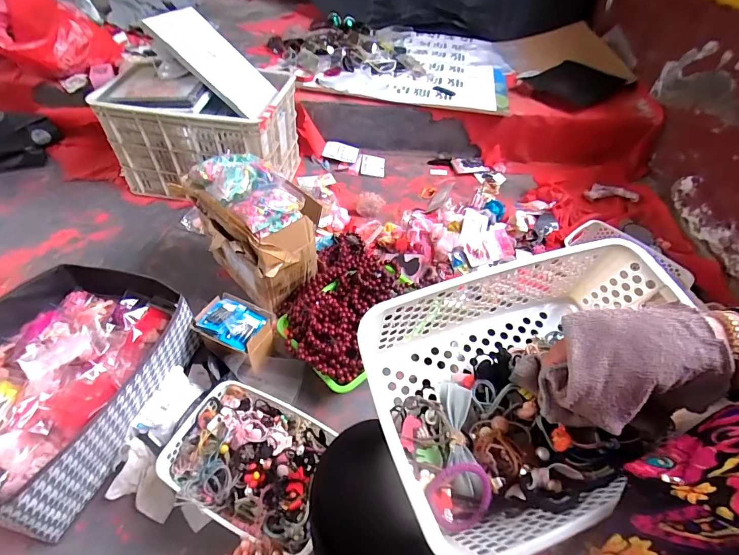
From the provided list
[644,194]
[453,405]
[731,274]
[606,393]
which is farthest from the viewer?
[644,194]

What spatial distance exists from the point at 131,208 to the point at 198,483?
99.3 centimetres

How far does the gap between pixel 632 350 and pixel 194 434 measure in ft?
2.275

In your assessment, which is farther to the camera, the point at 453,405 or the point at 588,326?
the point at 453,405

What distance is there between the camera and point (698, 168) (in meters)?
1.251

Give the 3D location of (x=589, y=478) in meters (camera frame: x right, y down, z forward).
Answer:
(0.187, 0.170, 0.333)

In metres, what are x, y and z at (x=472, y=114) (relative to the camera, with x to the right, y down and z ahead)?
(0.400, -0.629, 1.510)

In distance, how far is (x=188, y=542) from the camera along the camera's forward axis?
0.657 meters

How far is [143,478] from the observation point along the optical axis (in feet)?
2.248

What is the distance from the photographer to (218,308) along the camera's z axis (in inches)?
33.35

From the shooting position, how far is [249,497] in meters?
0.613

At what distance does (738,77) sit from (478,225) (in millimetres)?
856

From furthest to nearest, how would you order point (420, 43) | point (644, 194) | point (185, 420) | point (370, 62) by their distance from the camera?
point (420, 43)
point (370, 62)
point (644, 194)
point (185, 420)

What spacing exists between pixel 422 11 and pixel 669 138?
142.5 cm

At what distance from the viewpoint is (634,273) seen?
15.08 inches

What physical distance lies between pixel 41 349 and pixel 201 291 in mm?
373

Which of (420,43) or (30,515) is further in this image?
(420,43)

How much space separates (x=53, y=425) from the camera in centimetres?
64.0

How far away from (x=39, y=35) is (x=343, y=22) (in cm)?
136.3

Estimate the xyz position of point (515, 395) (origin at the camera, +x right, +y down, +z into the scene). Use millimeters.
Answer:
(137, 110, 367)

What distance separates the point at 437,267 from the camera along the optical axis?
107.0cm

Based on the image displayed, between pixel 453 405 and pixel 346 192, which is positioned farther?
pixel 346 192

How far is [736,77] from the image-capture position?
1.132 m
